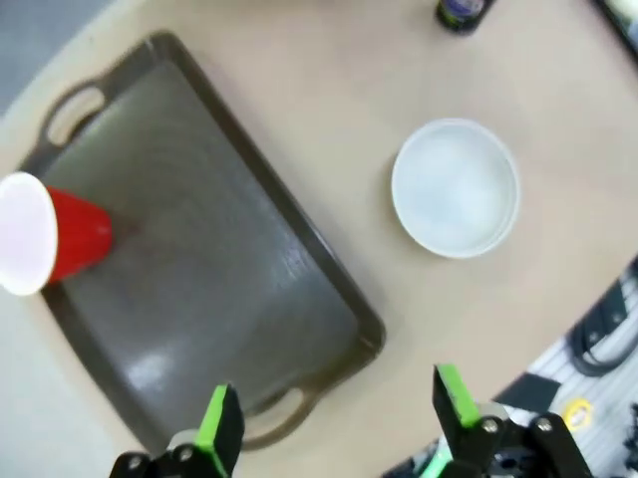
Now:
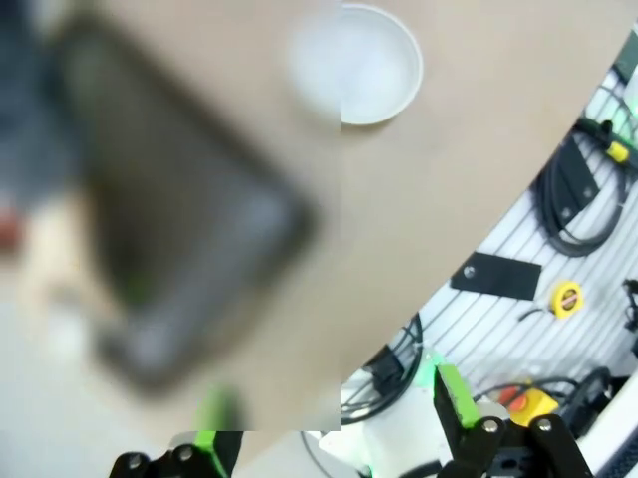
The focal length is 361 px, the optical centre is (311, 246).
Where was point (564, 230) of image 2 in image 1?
[588, 352]
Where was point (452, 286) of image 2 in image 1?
hidden
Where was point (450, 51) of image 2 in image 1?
[536, 187]
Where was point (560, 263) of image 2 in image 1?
[576, 381]
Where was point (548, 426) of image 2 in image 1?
on the gripper
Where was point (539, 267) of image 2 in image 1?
[558, 384]
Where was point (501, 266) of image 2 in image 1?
[525, 382]
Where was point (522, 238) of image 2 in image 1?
[549, 356]
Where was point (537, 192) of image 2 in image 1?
hidden
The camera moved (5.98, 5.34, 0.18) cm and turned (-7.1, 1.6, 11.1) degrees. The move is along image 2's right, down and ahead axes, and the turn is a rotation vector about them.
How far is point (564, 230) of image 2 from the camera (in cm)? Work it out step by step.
In image 1: (588, 352)
Lens distortion: too large to triangulate
Depth ≈ 48.3 cm
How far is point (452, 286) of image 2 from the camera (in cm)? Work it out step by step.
In image 1: hidden, so can't triangulate
Depth ≈ 50.4 cm
